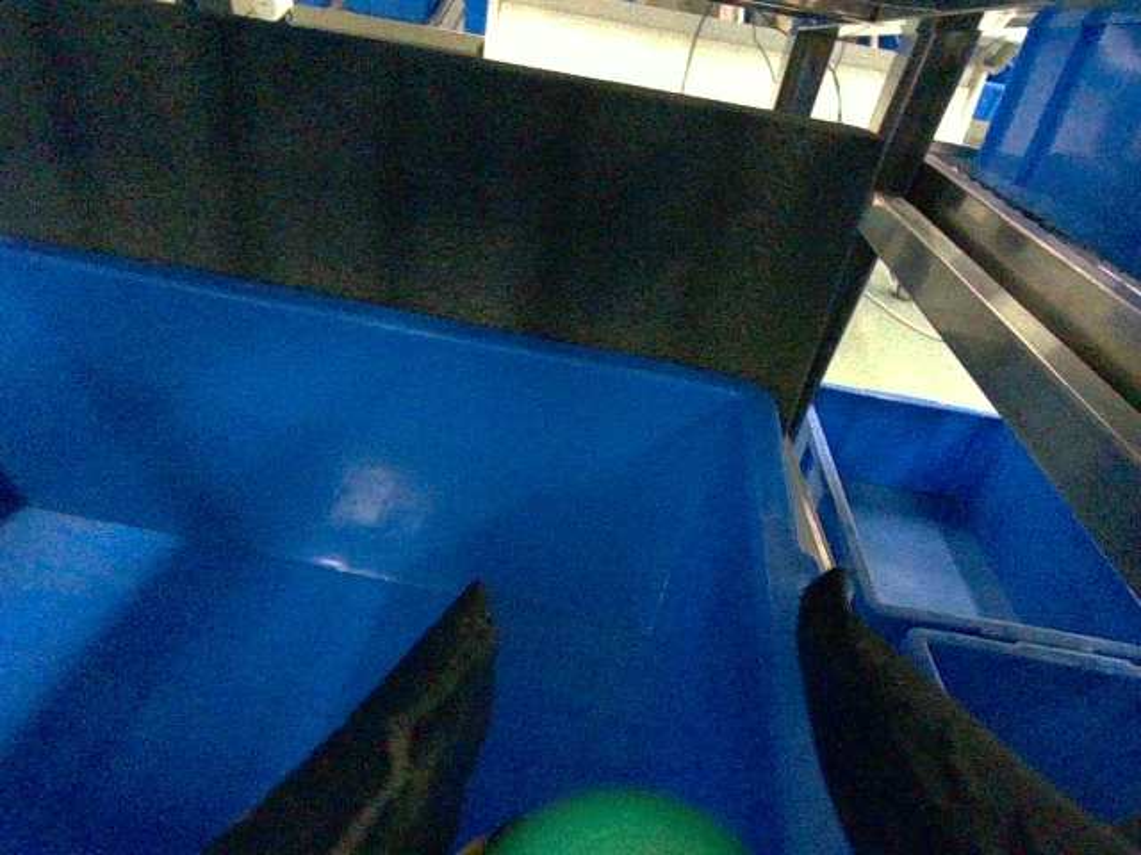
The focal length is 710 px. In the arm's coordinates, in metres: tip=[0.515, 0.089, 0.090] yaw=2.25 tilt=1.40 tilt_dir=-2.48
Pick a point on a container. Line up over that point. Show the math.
Container: pixel (355, 586)
Where the gripper would land: below the picture
Error right in the picture ≈ -0.113 m
Error up in the picture ≈ 0.186 m
Picture right, in the arm's axes = (cos(yaw), sin(yaw)) = (cos(2.25), sin(2.25)) = (-0.628, 0.778)
Picture up, in the arm's axes = (-sin(yaw), cos(yaw)) = (-0.778, -0.628)
Move = error right × picture right + error up × picture up = -0.113 × (-0.628, 0.778) + 0.186 × (-0.778, -0.628) = (-0.074, -0.205) m
Goal = tip + move = (0.515, 0.089) + (-0.074, -0.205) = (0.441, -0.116) m
Length of the move = √((-0.074)² + (-0.205)²) = 0.218 m
Lined up before the move (within 0.02 m)? 0.218 ≥ 0.02, so no
